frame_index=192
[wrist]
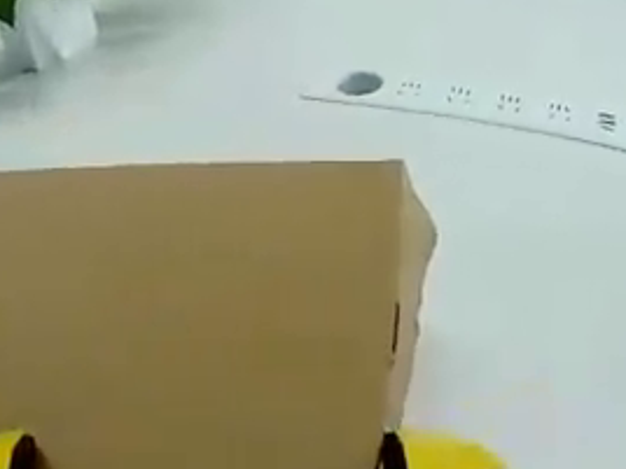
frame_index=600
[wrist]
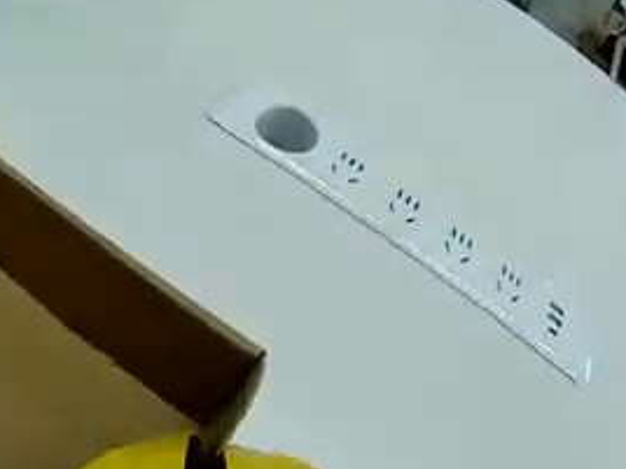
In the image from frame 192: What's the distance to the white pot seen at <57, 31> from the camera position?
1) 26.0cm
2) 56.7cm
2)

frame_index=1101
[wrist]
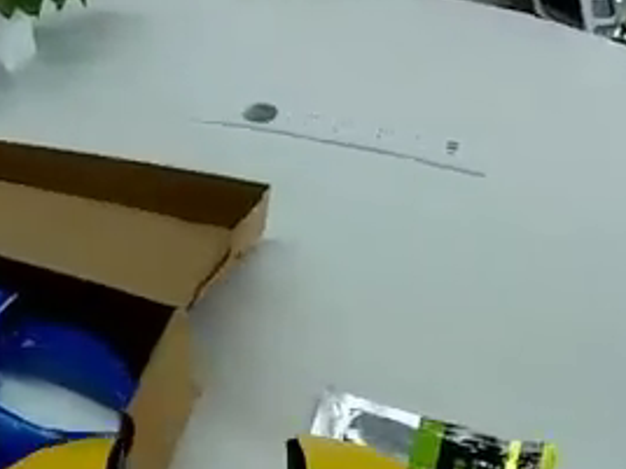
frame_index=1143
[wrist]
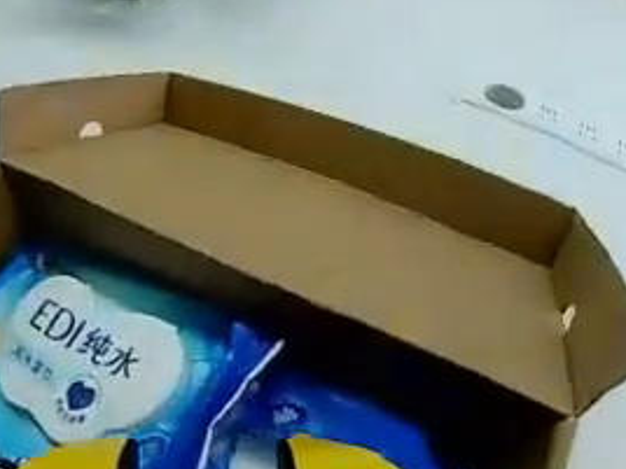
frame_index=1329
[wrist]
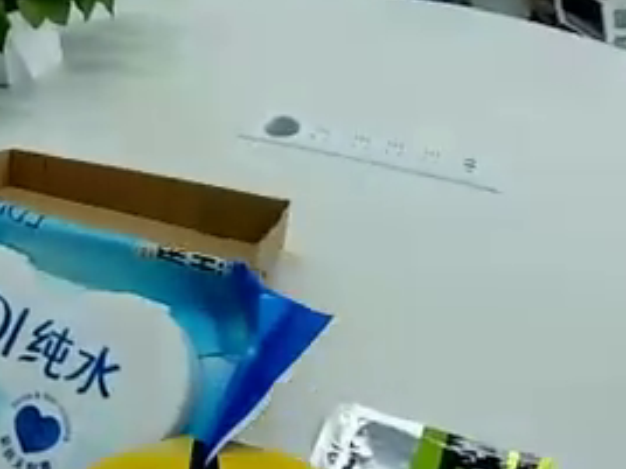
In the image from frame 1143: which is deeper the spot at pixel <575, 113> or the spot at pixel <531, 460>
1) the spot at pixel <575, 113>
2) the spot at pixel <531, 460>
1)

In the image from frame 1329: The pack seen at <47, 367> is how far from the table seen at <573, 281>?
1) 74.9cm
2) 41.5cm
2)

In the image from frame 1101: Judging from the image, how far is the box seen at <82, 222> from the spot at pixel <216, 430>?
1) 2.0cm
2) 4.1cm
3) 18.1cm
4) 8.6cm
3)

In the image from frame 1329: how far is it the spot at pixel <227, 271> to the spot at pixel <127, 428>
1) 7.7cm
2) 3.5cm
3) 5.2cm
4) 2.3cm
3)

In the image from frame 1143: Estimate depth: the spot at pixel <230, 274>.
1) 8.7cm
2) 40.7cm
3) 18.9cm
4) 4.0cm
3)

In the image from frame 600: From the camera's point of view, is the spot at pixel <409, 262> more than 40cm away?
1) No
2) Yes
1)

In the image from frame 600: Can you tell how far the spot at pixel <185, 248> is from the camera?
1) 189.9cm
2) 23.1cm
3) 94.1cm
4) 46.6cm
2)

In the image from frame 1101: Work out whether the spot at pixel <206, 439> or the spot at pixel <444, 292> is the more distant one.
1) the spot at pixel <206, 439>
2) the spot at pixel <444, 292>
2)

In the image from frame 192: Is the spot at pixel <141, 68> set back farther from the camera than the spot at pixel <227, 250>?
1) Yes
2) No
1)

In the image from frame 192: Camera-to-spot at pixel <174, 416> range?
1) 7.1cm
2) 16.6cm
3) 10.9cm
3)

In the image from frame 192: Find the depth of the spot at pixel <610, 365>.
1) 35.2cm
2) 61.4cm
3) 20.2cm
3)

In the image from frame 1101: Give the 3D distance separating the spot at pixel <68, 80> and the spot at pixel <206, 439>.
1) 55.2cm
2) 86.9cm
1)

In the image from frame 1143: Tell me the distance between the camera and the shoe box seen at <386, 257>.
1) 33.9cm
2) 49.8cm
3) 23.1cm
3)

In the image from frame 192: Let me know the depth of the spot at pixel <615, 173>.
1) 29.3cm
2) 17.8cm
1)

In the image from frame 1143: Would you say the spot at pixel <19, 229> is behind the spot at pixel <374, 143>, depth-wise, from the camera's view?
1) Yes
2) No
2)

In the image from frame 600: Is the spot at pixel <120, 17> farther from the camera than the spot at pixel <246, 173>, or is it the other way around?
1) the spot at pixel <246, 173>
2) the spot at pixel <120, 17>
2)

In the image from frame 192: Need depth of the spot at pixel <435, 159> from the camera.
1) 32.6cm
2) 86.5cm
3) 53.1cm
1)

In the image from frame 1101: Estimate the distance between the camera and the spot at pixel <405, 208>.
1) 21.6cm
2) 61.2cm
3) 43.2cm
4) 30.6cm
3)

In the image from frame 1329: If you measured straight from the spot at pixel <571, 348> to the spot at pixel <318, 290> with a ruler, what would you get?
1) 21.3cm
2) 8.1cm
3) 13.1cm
1)

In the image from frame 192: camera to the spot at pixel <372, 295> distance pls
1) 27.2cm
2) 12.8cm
2)

